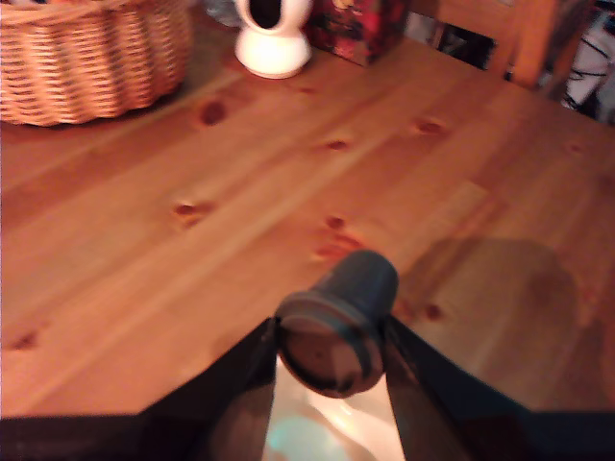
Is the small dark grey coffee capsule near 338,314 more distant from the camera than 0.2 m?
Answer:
no
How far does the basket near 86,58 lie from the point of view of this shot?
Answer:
about 0.365 m
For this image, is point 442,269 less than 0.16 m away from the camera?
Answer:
no
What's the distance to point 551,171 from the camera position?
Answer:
about 0.432 m
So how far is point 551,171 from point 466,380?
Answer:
about 0.409 m
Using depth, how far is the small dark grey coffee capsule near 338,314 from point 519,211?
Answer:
about 0.334 m
